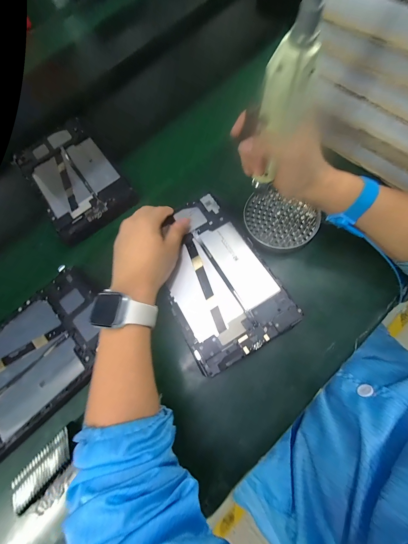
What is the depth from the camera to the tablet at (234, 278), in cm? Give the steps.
Edge pixels: (174, 215), (261, 348)
Actual size across the line of sight ≈ 23.2 cm
Size in pixels = √((261 - 174)² + (348 - 215)²) = 159 px
Focal length ≈ 230 px
Depth = focal length × actual size / size in pixels = 230 × 23.2 / 159 = 33.6 cm
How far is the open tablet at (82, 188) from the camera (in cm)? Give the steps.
Edge pixels: (48, 135), (104, 226)
Actual size across the line of sight ≈ 19.8 cm
Size in pixels = √((104 - 48)² + (226 - 135)²) = 107 px
Depth = focal length × actual size / size in pixels = 230 × 19.8 / 107 = 42.6 cm
